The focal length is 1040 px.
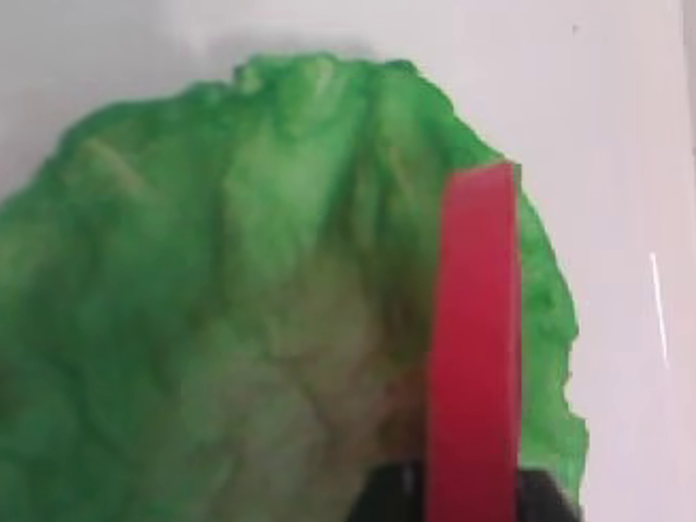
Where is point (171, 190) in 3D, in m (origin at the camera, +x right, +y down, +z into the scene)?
(-0.022, -0.009, 0.135)

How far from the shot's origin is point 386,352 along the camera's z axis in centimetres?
13.9

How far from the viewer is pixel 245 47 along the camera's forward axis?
163 mm

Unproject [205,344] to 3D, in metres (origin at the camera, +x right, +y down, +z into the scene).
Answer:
(-0.018, 0.011, 0.135)

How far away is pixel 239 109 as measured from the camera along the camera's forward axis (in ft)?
0.451

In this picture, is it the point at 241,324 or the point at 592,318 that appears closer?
the point at 241,324

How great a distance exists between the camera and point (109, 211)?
0.133 metres

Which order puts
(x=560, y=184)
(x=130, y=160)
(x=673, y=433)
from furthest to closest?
(x=673, y=433), (x=560, y=184), (x=130, y=160)

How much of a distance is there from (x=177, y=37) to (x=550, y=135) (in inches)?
2.73

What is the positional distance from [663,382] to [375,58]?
9.2 centimetres

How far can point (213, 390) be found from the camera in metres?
0.134

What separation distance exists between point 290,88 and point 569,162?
7.1cm

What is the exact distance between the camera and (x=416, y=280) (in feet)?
0.459

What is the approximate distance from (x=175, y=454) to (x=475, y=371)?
0.054 m

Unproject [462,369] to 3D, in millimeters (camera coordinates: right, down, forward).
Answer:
(11, 10, 96)

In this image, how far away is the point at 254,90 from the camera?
13.9cm

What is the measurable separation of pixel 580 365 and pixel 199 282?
0.094 m

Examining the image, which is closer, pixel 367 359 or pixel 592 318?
pixel 367 359

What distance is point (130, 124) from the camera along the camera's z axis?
13.5 centimetres

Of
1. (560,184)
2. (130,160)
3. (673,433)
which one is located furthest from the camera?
(673,433)

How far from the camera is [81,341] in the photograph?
0.437 ft

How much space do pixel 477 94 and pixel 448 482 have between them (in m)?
0.101

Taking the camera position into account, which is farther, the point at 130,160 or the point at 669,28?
the point at 669,28
